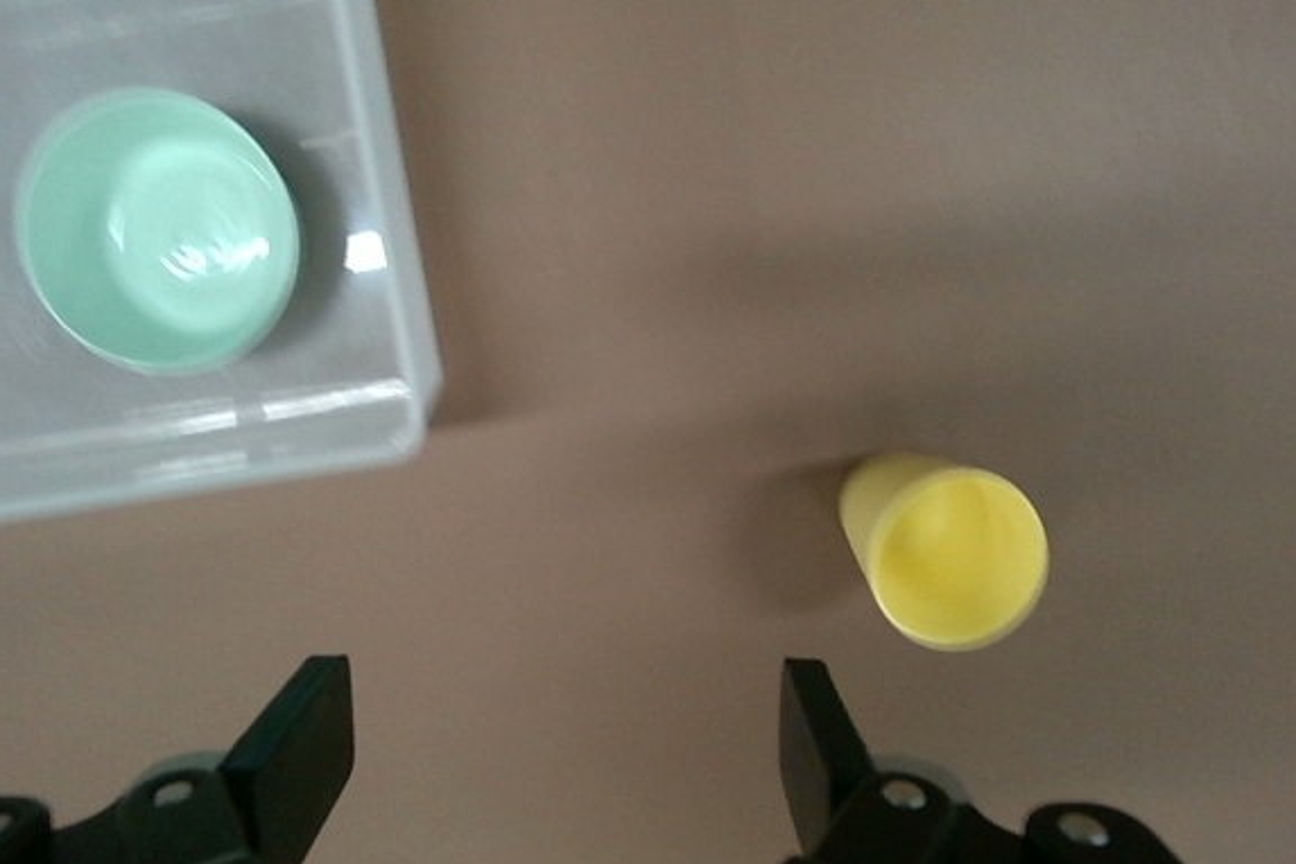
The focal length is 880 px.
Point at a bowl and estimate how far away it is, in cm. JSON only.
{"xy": [159, 229], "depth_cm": 41.8}
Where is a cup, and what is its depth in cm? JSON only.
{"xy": [942, 553], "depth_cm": 43.4}
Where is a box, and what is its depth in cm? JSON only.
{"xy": [390, 225], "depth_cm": 36.4}
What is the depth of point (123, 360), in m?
0.39
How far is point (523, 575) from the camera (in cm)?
44.8
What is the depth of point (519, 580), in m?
0.45
